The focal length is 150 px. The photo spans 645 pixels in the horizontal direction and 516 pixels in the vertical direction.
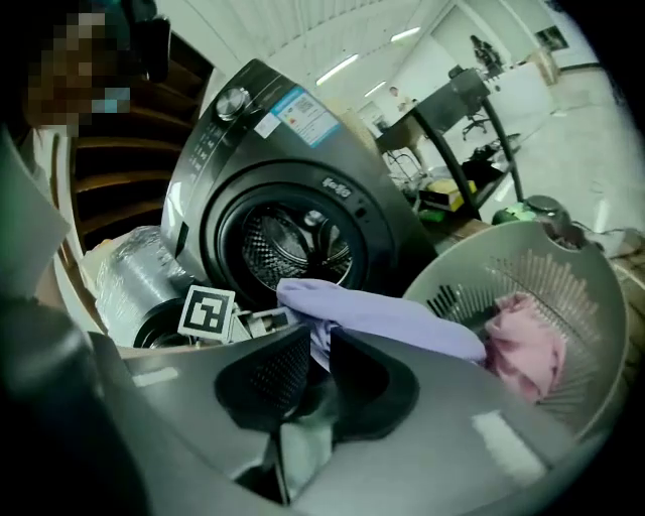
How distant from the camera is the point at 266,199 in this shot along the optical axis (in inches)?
11.11

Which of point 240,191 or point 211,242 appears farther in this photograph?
point 211,242

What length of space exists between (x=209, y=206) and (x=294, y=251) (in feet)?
1.862

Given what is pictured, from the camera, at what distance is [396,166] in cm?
100.4

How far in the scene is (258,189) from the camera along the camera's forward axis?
0.274 meters

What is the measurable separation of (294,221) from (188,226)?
19.66 inches

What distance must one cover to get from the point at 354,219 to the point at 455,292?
27.4 cm

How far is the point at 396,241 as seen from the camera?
0.946 ft

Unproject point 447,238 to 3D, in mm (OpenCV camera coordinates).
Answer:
(583, -68, 578)

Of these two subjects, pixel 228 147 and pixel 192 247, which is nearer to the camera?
pixel 228 147

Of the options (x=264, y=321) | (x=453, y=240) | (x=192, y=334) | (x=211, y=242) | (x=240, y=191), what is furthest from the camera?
(x=453, y=240)

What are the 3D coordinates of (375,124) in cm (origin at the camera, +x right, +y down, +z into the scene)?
(32.4, -76.9, 71.8)

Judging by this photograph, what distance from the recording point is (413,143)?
690 millimetres

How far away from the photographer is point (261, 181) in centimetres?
26.3

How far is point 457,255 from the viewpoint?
0.223m

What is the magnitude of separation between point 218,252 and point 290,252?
500 mm

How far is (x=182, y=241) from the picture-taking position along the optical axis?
1.093 ft

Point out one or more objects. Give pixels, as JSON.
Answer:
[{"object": "pink cloth", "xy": [525, 349]}, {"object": "basket", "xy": [563, 262]}]
